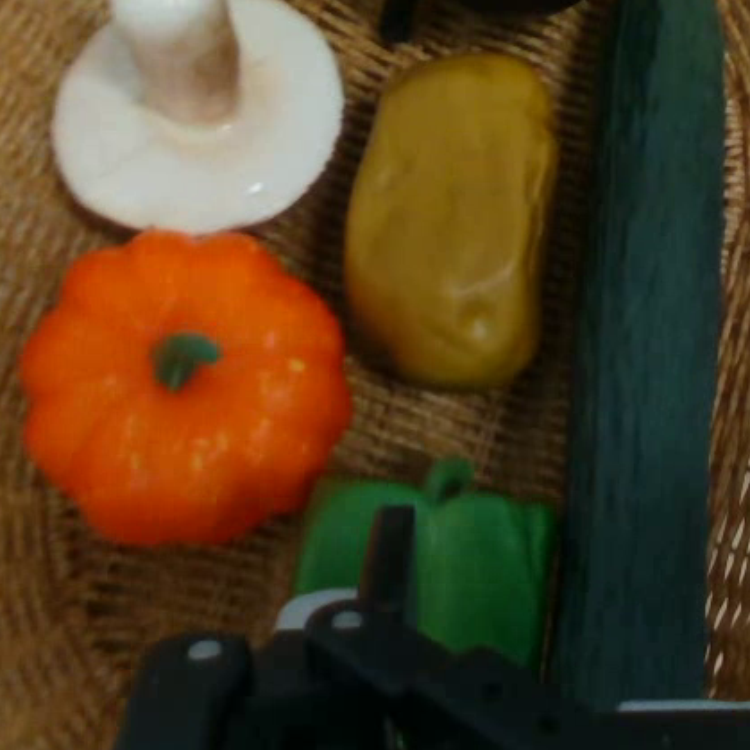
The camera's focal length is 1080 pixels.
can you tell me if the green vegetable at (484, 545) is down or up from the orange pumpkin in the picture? down
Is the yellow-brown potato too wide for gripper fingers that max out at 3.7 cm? yes
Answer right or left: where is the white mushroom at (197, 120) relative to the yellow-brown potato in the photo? left
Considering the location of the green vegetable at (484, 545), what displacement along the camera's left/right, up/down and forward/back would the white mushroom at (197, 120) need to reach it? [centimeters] right by 7.6 cm, then down by 10.8 cm, then back by 4.7 cm
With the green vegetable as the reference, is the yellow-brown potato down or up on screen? up
